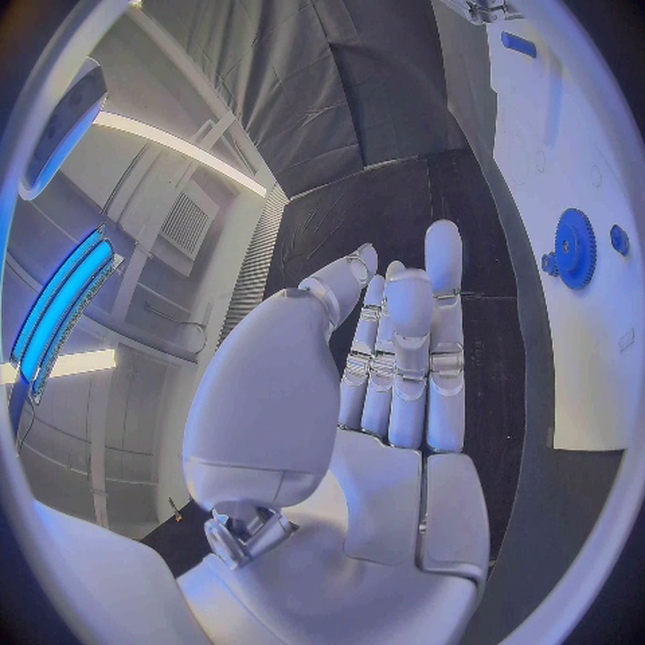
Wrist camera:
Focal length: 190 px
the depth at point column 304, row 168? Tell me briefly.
105 centimeters, roughly.
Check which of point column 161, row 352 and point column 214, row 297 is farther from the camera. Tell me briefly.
My answer is point column 214, row 297.
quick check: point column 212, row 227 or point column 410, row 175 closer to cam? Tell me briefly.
It looks like point column 410, row 175 is nearer.
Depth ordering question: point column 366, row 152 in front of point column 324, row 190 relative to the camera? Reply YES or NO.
YES
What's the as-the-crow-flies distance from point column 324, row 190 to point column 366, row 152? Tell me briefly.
Around 34 centimeters, point to point.
